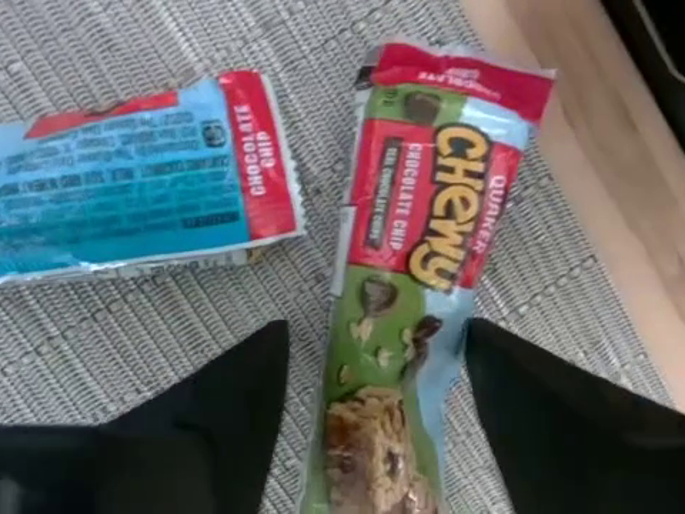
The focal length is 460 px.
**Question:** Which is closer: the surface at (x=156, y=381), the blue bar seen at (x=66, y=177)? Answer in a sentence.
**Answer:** Weighing the surface at (x=156, y=381) against the blue bar seen at (x=66, y=177) for camera distance, the nearer is the blue bar seen at (x=66, y=177).

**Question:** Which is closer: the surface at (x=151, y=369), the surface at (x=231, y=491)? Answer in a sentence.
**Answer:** Weighing the surface at (x=151, y=369) against the surface at (x=231, y=491) for camera distance, the nearer is the surface at (x=231, y=491).

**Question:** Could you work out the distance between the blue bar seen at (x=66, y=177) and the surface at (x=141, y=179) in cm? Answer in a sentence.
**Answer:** Going straight from the blue bar seen at (x=66, y=177) to the surface at (x=141, y=179) covers 1.6 cm.

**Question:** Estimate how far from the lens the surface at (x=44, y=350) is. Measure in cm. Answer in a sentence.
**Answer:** Looking through the camera, the surface at (x=44, y=350) is about 11.5 cm away.

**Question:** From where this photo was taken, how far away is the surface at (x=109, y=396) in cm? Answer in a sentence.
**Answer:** The distance between the lens and the surface at (x=109, y=396) is 11.8 cm.

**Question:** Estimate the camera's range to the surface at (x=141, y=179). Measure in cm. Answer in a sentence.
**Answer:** The photo places the surface at (x=141, y=179) at a depth of 9.9 cm.

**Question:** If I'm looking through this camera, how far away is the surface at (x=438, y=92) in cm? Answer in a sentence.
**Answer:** The surface at (x=438, y=92) appears at a camera distance of 9.9 cm.

